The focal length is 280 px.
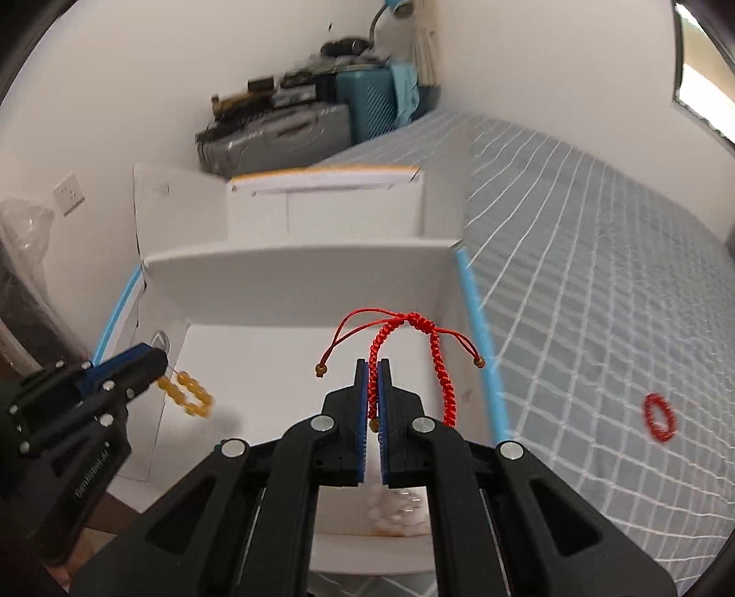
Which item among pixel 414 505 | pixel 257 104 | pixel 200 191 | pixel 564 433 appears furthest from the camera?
pixel 257 104

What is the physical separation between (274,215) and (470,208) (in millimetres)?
374

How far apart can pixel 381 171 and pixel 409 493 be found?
1.420 ft

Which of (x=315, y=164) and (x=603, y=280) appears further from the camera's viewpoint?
(x=315, y=164)

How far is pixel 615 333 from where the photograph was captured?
30.7 cm

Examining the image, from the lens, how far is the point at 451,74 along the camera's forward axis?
874 mm

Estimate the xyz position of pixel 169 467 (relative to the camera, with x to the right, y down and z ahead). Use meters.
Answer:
(-0.221, 0.181, 0.203)

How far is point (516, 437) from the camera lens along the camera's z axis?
0.228 m

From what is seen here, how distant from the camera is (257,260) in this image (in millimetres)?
240

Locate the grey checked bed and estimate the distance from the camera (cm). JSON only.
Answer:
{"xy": [596, 275], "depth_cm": 39.5}

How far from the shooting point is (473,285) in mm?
202

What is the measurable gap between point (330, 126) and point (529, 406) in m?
0.851

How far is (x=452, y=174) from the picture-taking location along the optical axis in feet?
0.831

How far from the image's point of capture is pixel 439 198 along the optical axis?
1.042ft

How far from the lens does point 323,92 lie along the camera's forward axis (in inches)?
28.91

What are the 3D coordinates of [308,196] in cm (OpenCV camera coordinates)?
(-10.9, -16.6, 42.9)

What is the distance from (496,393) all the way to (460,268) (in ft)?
0.337

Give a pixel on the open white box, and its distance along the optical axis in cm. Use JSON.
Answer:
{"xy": [293, 275], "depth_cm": 25.5}

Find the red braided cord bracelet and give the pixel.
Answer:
(404,340)

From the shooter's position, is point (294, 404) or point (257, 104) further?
point (257, 104)
